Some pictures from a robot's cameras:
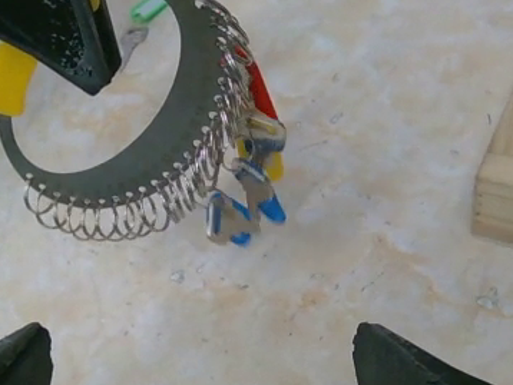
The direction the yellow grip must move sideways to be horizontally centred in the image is right.
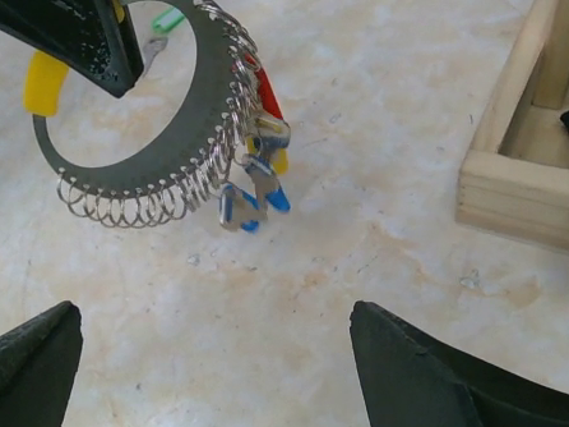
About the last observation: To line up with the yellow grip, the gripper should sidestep left.
